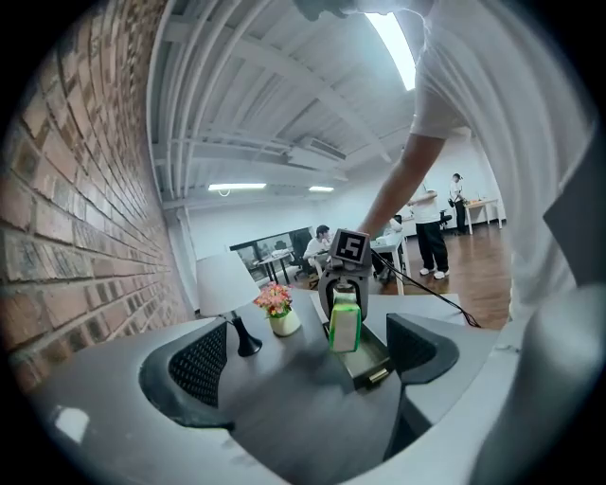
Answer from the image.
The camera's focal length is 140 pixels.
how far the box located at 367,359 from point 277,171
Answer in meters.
3.782m
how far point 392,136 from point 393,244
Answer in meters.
3.013m
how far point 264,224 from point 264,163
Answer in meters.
2.092m
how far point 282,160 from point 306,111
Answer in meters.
1.136m
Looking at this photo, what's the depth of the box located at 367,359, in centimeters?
29.1cm
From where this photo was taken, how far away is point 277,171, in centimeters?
332.0cm
